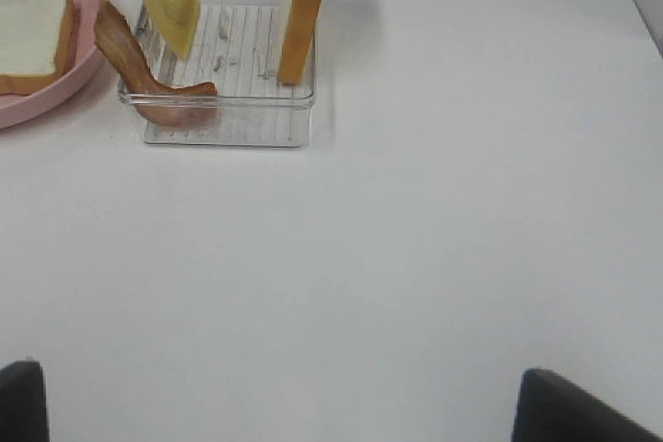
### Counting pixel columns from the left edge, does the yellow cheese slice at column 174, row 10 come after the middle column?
no

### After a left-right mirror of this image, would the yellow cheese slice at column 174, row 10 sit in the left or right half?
right

